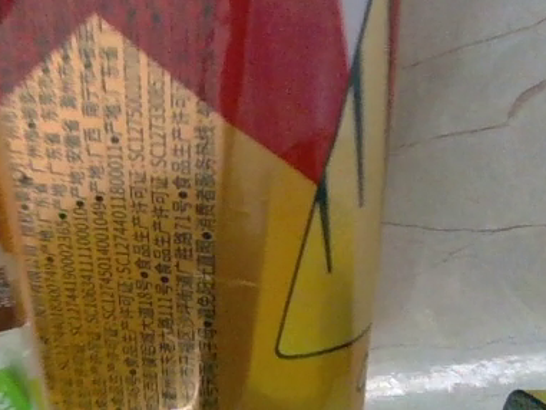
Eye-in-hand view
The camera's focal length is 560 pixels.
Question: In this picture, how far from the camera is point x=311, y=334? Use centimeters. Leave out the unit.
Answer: 8.0

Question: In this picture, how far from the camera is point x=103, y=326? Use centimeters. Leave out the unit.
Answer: 7.5

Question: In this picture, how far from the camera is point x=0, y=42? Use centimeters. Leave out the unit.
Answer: 6.5

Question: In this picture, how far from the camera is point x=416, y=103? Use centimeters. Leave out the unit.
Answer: 11.6

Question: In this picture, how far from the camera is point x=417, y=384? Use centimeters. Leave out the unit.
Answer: 13.2

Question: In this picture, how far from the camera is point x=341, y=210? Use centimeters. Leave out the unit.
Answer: 7.6

